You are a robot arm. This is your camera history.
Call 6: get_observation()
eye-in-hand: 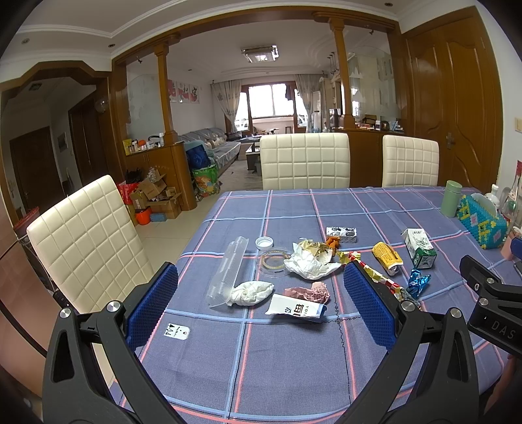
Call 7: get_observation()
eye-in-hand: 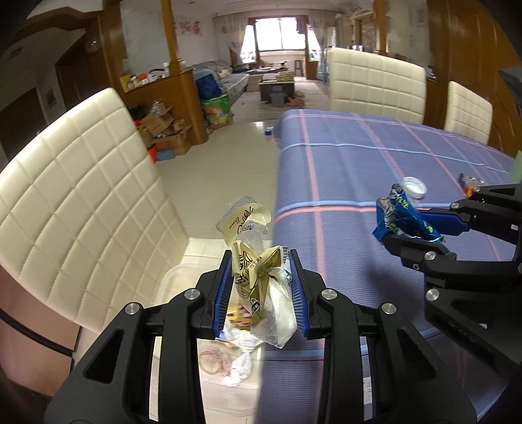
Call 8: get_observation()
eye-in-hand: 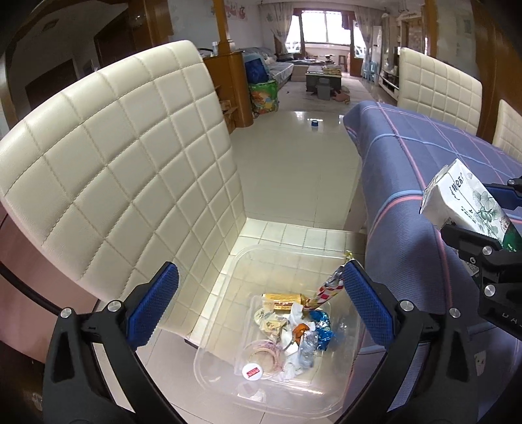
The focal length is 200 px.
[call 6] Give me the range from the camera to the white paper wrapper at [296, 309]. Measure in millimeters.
269
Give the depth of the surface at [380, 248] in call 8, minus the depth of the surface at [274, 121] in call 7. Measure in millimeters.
-2260
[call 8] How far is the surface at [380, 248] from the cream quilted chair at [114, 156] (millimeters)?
352
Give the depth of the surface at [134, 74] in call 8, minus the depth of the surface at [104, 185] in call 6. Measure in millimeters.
-350
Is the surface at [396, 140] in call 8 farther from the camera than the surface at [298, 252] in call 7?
yep
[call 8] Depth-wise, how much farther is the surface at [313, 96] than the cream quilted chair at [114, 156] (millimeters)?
2671
